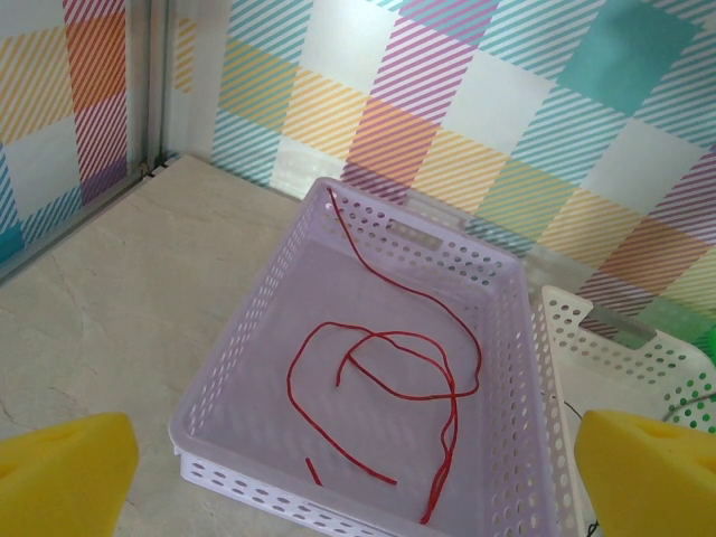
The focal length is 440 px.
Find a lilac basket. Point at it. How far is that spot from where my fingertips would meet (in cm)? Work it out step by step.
Where the fingertips would meet: at (355, 436), depth ≈ 9.3 cm
Lilac basket: at (242, 441), depth ≈ 33.9 cm
Ahead = object depth - fingertip depth = 33.9 - 9.3 = 24.6 cm
Right of the fingertips ≈ -8.5 cm
Down from the fingertips ≈ 9.7 cm
Distance = √(ahead² + right² + down²) = √(24.6² + (-8.5)² + 9.7²) = 27.8 cm
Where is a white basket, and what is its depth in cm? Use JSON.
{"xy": [590, 371], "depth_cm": 52.3}
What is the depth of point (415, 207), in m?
0.569
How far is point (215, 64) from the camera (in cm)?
51.8
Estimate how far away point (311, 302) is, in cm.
46.5
